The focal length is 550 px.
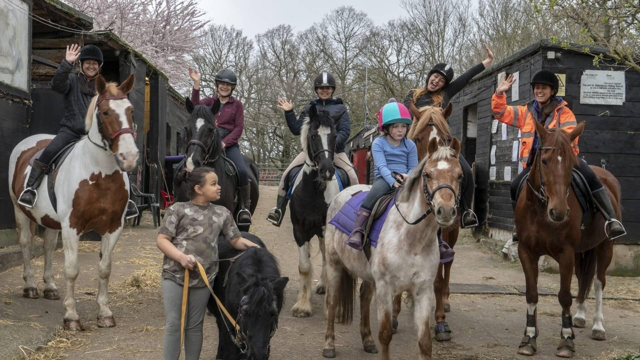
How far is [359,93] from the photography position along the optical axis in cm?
3198

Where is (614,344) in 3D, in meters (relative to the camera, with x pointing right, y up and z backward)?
(2.96, -1.65, -5.49)

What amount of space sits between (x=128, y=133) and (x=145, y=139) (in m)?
9.99

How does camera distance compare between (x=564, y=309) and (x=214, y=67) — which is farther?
(x=214, y=67)

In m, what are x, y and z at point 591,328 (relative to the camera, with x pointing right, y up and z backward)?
(3.07, -1.68, -6.19)

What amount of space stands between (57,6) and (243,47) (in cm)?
2667

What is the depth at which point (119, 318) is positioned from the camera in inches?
232

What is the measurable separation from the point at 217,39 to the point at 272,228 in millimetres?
23616

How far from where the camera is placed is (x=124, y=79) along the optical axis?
39.7 feet

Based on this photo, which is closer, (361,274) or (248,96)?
(361,274)

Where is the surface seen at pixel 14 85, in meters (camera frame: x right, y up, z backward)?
(-5.04, 1.56, -9.03)

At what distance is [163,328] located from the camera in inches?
216

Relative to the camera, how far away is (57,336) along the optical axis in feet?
16.5

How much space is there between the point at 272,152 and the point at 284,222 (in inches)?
767

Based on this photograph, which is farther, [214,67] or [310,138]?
[214,67]

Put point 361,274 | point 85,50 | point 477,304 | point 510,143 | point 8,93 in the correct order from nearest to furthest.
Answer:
point 361,274 → point 85,50 → point 477,304 → point 8,93 → point 510,143

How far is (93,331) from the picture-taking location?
17.6ft

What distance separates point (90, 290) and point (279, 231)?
7877 millimetres

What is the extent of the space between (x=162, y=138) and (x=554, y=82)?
12.0 m

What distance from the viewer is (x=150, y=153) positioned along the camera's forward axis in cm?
1513

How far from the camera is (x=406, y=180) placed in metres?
4.23

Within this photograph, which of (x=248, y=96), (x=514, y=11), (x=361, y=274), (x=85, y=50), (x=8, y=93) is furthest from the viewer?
(x=248, y=96)

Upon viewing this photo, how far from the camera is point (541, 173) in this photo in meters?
5.12
